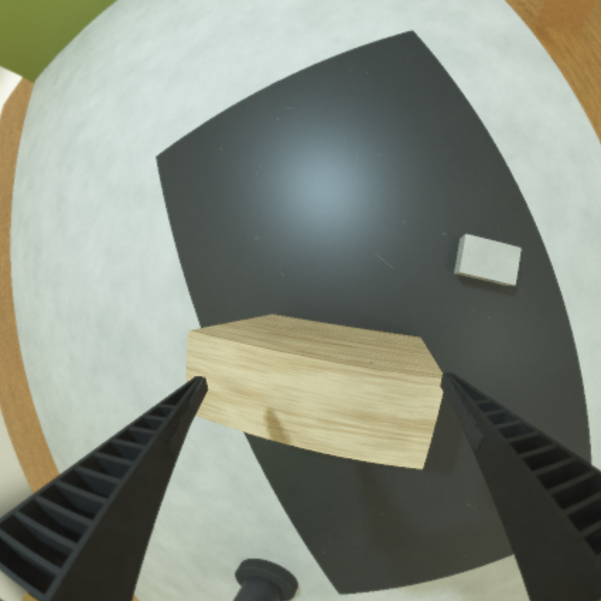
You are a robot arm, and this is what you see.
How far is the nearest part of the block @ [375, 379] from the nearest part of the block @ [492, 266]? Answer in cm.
6.4 cm
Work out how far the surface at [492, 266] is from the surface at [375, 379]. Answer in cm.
15.8 cm
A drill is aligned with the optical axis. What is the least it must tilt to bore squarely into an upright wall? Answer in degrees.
73°
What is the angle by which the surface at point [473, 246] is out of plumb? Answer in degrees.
89°
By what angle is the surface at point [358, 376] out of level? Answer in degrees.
0°
